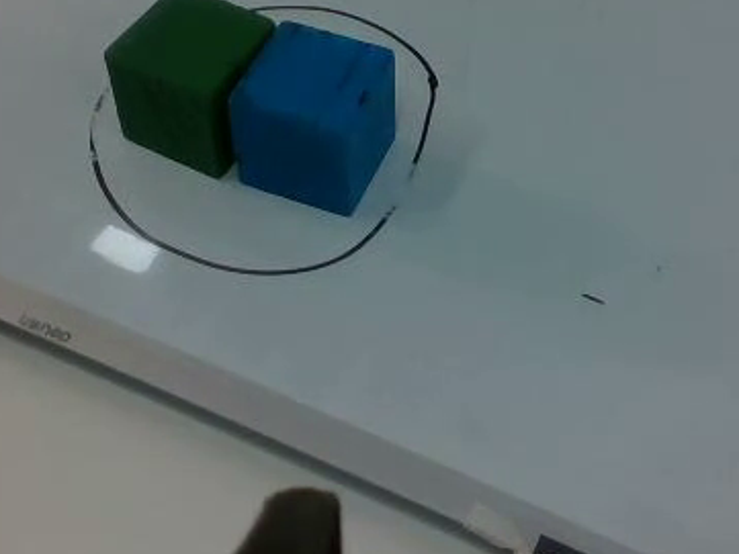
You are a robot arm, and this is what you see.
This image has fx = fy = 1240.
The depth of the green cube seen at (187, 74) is 19 in.
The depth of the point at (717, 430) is 17 in.
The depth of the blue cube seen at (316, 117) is 18 in.
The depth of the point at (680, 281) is 19 in.
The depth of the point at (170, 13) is 20 in.
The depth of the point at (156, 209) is 20 in.
